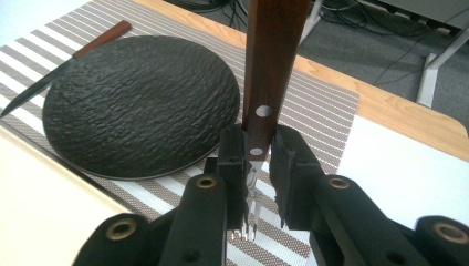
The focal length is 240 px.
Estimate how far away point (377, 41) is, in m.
1.52
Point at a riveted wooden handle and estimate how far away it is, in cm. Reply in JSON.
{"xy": [123, 27], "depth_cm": 35.3}
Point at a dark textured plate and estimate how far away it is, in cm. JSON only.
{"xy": [142, 102], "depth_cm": 27.8}
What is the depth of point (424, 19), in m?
1.61
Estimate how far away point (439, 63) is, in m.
1.31
